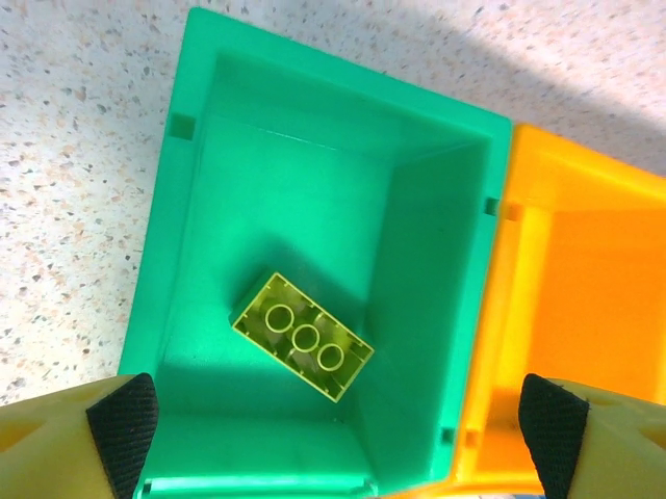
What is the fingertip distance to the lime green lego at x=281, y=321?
That's about 9.8 centimetres.
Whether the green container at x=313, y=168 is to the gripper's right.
no
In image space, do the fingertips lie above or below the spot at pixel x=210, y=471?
The fingertips appear above the spot at pixel x=210, y=471 in the photo.
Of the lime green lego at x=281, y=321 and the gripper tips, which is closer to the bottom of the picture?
The gripper tips are nearer the bottom of the picture than the lime green lego at x=281, y=321.
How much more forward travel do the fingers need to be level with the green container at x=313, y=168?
13.6 centimetres more.
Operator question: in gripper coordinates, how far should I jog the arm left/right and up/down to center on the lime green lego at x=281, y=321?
It's 2.7 centimetres to the left and 4.2 centimetres down in the gripper's frame.
